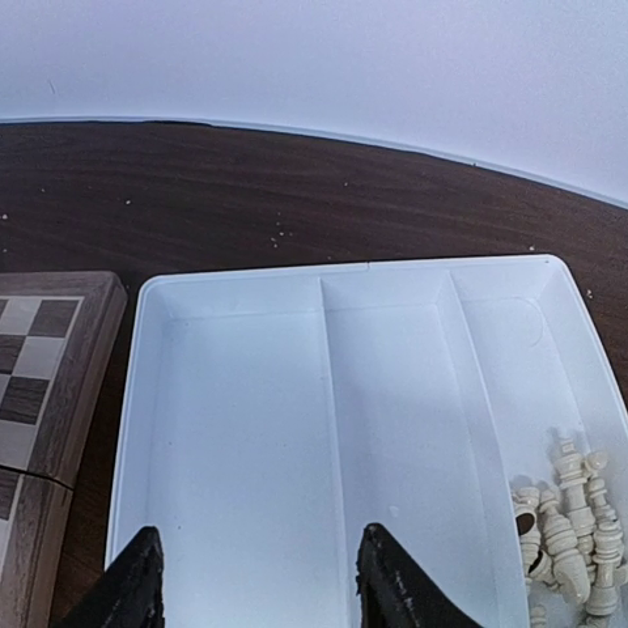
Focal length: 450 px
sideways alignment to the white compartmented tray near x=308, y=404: right 0.028 m
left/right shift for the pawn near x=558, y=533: right 0.149 m
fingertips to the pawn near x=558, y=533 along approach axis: 0.046 m
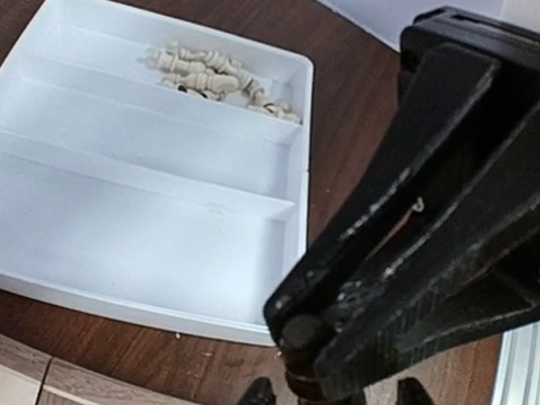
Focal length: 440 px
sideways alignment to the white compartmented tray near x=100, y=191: left 0.181 m
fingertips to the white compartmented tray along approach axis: 0.209 m
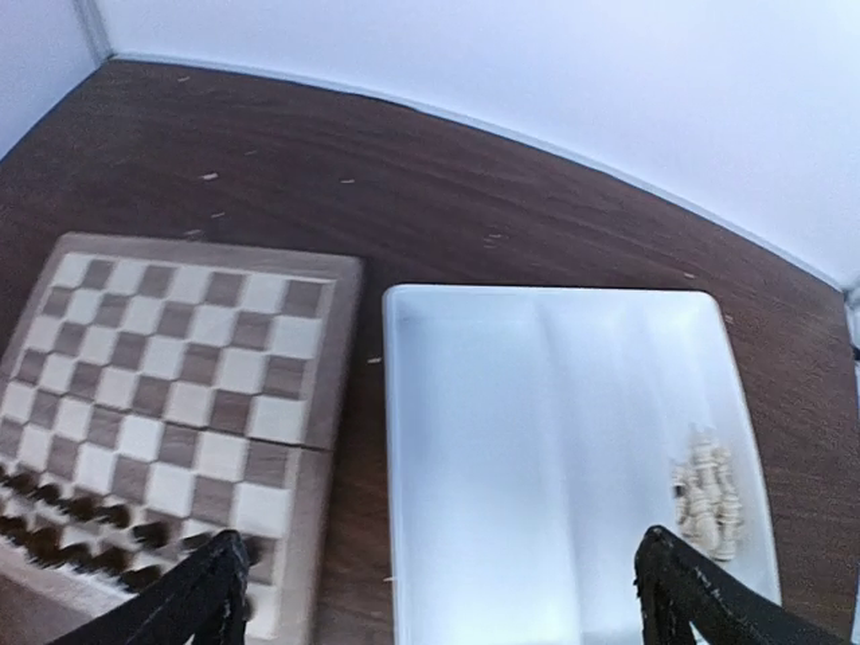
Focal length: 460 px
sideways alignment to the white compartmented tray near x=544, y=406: right 0.075 m
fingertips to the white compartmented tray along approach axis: 0.204 m
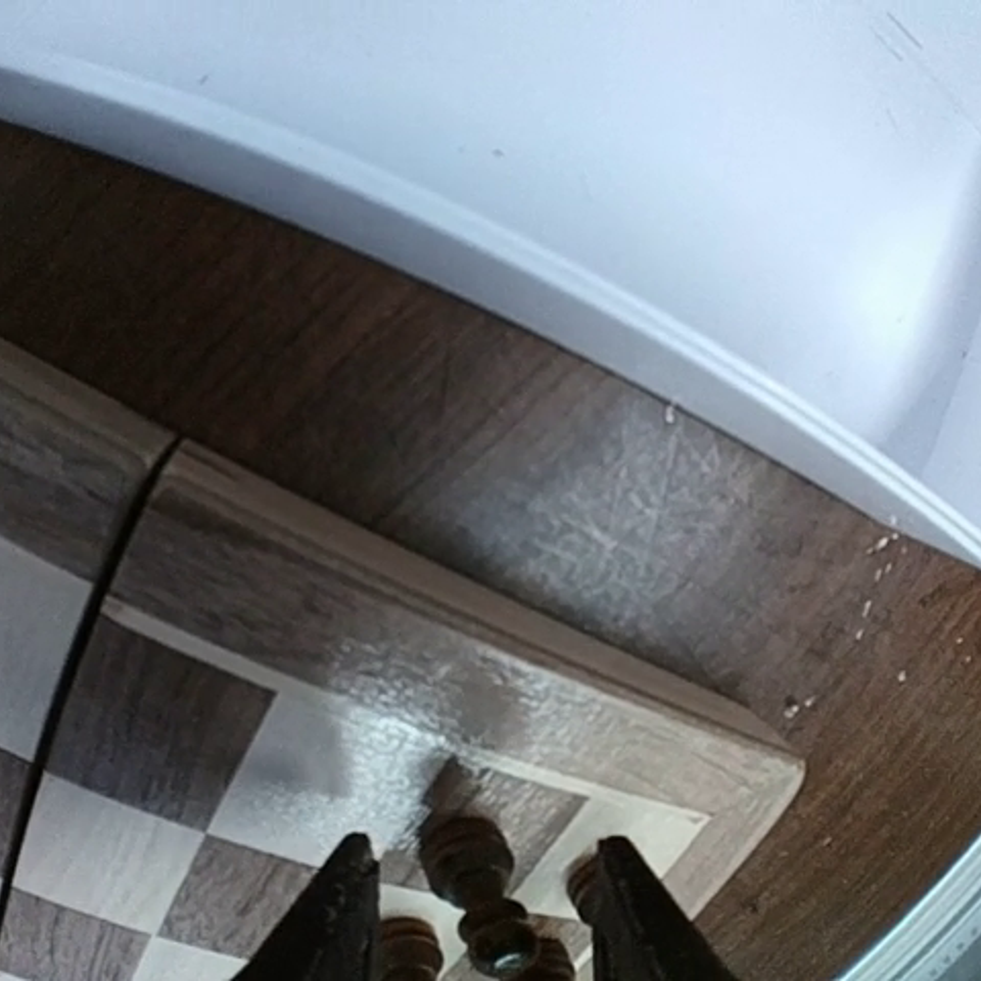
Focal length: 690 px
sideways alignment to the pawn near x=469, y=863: left 0.003 m
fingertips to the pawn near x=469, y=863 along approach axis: 0.008 m
